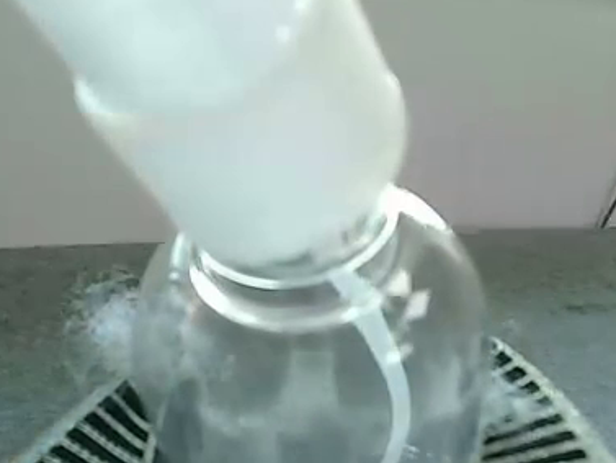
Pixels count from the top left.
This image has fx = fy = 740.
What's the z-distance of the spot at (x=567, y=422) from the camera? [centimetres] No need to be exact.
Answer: about 9 cm
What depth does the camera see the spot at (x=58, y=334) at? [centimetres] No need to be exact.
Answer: about 38 cm
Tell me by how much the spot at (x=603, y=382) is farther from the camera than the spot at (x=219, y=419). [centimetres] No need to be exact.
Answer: about 35 cm
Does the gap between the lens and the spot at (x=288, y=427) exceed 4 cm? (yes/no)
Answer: yes
